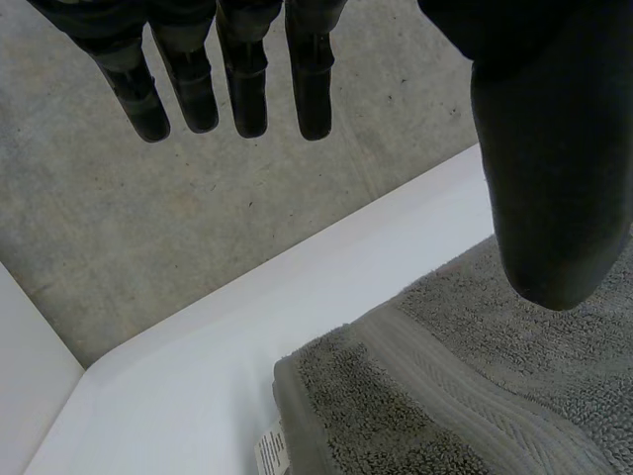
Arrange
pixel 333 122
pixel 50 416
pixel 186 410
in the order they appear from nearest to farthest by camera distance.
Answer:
pixel 186 410, pixel 50 416, pixel 333 122

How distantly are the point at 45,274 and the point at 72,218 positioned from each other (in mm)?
95

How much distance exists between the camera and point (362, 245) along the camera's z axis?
0.546 meters

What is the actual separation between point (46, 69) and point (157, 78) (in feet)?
0.477

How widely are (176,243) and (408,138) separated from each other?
45.1cm

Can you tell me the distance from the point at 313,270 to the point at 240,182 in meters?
0.210

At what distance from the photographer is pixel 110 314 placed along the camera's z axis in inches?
24.31

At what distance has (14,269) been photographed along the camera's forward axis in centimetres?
56.9

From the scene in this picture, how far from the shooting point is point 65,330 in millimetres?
601

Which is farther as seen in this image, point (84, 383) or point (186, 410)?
point (84, 383)

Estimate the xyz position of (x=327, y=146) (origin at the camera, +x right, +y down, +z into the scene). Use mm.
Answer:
(18, -163, 675)

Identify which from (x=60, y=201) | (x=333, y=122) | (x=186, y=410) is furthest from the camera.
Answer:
(x=333, y=122)

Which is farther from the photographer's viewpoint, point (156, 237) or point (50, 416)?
point (156, 237)

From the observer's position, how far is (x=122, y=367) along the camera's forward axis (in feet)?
1.682

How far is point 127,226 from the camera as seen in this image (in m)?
0.603

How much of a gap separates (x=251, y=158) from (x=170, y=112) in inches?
5.54

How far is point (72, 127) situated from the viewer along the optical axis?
22.07 inches

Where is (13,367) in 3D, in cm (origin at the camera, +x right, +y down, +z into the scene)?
(-36.1, 15.1, 45.7)

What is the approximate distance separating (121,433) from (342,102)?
57.0cm

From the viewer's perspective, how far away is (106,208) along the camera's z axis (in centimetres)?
59.1

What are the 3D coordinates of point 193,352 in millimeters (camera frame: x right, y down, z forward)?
(-140, 127, 438)

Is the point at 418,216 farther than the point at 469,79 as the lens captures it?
No

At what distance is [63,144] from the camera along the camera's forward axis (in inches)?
22.09
